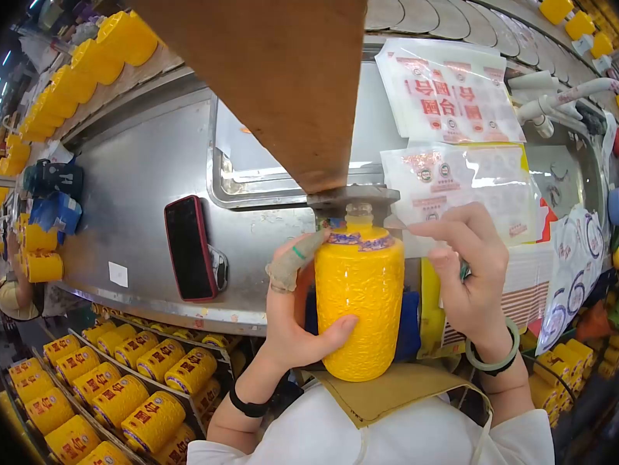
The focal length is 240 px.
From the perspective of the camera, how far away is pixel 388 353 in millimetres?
221

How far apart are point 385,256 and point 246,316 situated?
0.257 m

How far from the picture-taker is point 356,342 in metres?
0.208

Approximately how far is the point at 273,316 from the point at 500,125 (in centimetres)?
46.2

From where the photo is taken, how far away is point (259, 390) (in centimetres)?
26.0

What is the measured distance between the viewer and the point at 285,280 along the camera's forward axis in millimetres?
207

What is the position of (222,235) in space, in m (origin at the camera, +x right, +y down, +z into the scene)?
(-0.139, 0.005, 0.362)

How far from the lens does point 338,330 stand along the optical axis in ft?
0.643

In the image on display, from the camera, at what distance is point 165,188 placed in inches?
15.00

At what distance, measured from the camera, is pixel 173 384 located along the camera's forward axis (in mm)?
416

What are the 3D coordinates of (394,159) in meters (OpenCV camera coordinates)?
(0.118, -0.101, 0.307)

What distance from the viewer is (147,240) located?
38.9 centimetres

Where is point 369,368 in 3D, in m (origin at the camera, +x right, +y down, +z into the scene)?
(0.061, 0.144, 0.216)

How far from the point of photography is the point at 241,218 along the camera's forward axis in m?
0.354

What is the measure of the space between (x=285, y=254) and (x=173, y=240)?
25.4 centimetres
